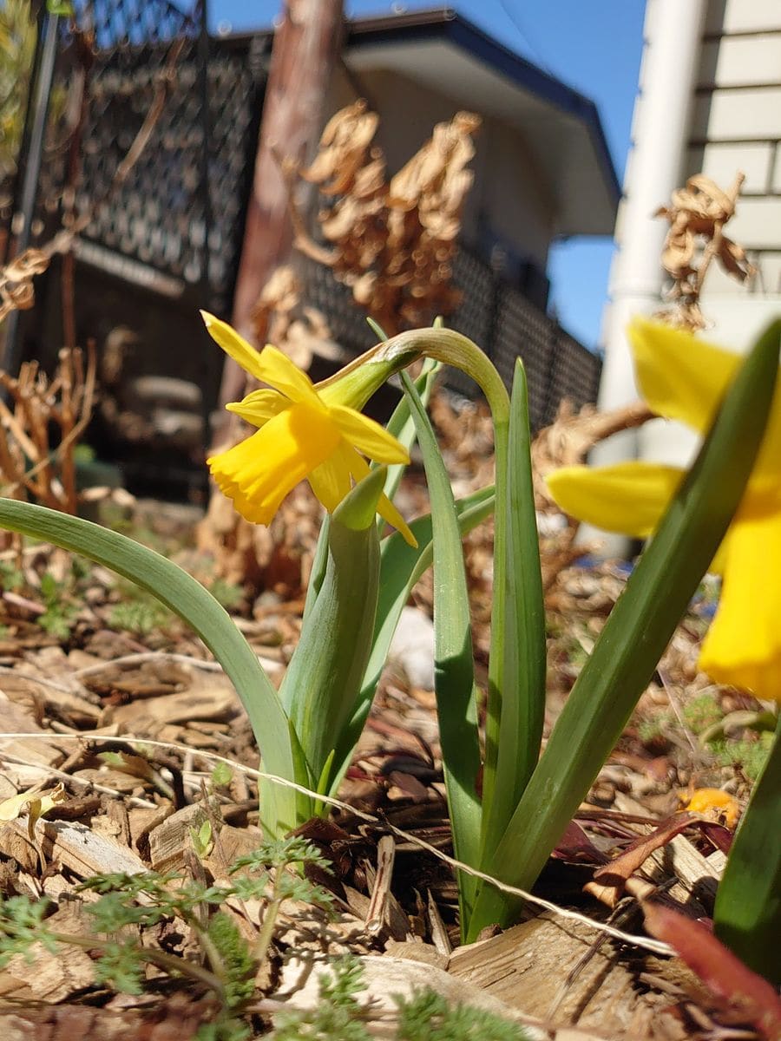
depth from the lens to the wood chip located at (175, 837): 34.8 cm
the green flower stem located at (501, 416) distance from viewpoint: 31.9 cm
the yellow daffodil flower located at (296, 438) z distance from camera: 29.7 cm
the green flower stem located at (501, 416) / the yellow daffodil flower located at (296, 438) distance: 5.5 cm
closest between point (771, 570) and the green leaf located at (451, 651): point (771, 570)
